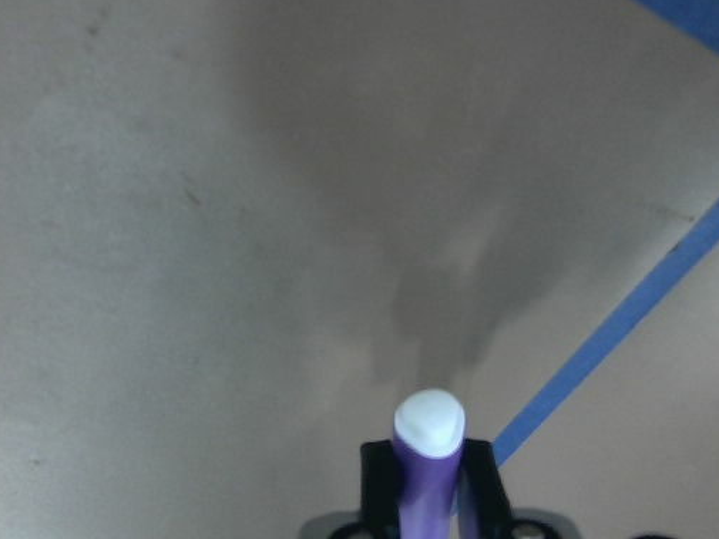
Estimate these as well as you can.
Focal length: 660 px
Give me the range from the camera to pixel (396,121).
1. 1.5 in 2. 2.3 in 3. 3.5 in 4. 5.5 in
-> 4
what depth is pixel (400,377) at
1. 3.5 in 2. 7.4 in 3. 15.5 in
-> 2
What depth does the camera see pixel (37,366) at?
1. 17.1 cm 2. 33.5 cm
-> 1
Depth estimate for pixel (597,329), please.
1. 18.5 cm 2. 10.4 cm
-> 1
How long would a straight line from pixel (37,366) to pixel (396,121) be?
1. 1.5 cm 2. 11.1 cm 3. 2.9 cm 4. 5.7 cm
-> 2
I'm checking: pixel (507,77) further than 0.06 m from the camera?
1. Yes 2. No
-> 1
